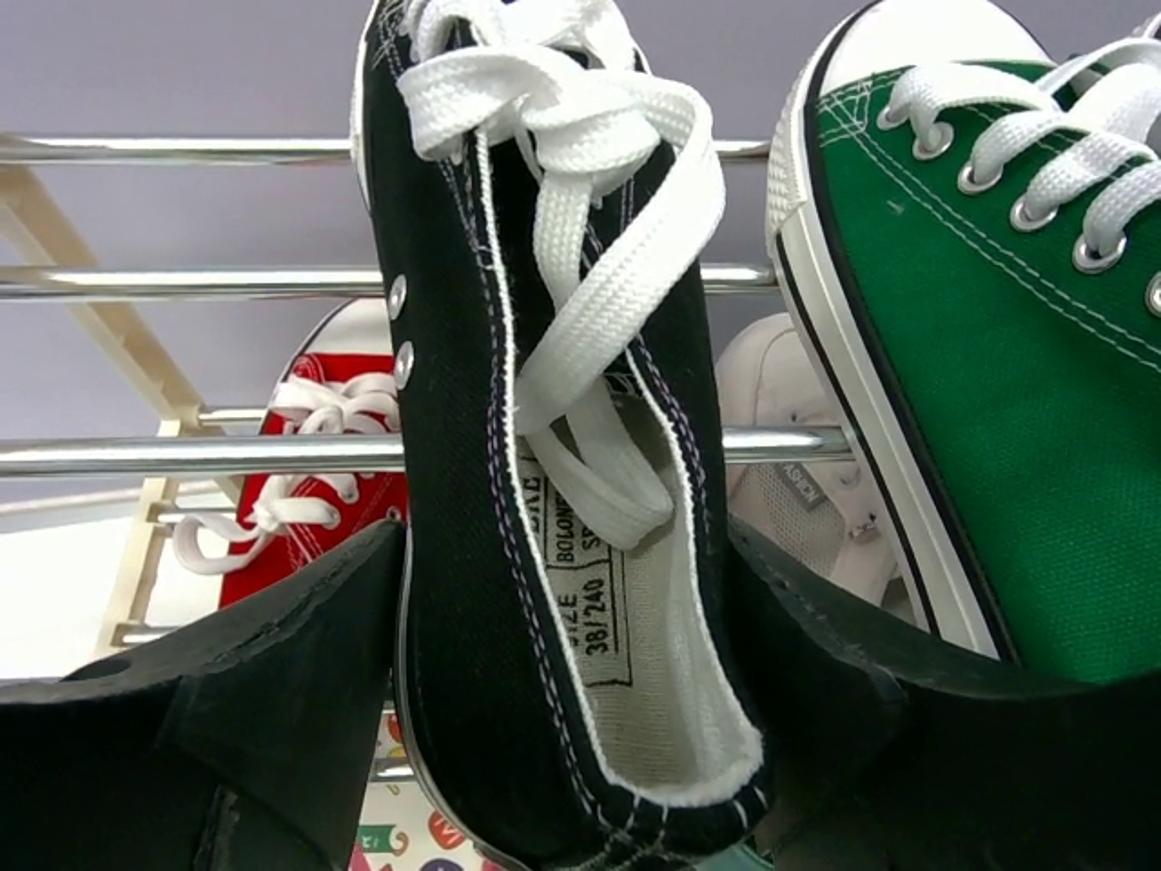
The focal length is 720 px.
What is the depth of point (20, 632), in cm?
48.4
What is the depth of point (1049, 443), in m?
0.13
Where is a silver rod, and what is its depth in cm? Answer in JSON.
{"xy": [227, 454], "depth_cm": 17.4}
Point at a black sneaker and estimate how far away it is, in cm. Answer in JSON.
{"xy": [583, 733], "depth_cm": 9.2}
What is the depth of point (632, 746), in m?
0.11
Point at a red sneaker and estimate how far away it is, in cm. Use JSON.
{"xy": [336, 389], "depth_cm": 31.3}
